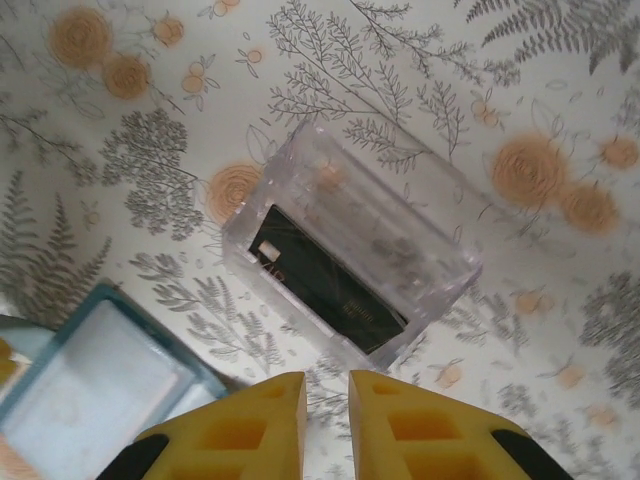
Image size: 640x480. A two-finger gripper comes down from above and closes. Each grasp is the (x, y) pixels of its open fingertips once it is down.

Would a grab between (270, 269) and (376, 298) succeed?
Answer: No

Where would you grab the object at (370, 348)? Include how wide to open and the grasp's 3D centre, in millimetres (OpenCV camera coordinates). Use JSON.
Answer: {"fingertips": [[288, 326], [357, 240]], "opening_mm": 59, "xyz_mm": [0, 24, 210]}

